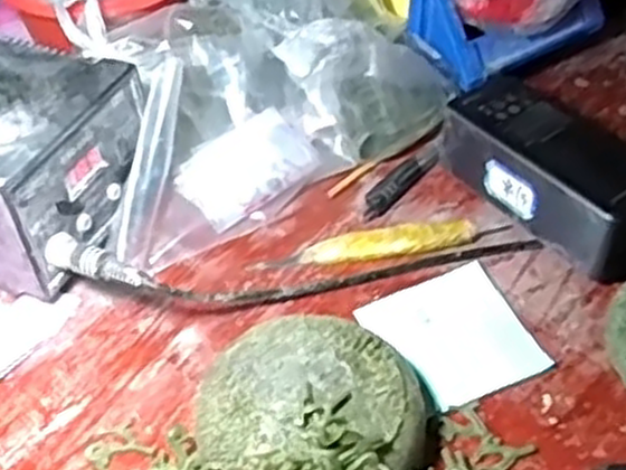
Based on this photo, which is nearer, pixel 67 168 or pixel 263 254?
pixel 67 168

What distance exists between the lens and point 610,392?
45.0 centimetres

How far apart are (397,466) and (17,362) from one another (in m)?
0.21

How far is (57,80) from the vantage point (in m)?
0.48

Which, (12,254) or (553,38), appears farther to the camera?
(553,38)

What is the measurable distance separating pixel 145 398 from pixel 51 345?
63 mm

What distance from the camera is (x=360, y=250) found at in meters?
0.51

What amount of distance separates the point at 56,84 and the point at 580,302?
31.0 centimetres

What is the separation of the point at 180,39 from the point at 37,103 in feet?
0.36

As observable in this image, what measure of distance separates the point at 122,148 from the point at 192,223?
6.3 centimetres

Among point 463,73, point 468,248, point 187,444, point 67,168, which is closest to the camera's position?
point 187,444

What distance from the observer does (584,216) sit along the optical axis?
0.48m

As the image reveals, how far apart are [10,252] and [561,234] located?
29.8cm

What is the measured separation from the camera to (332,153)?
552mm

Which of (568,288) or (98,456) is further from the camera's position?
(568,288)

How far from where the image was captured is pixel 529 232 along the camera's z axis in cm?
52.0

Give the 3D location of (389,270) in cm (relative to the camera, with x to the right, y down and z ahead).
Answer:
(4.3, 2.0, 50.1)

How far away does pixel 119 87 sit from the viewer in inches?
19.22

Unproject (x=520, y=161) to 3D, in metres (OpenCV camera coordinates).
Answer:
(0.115, -0.040, 0.503)

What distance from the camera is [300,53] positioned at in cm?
52.0

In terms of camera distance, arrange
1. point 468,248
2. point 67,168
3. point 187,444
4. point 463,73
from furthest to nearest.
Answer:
point 463,73
point 468,248
point 67,168
point 187,444

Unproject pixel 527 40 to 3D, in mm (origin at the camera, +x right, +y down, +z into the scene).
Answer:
(140, -127, 595)

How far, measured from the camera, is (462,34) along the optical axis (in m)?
0.58
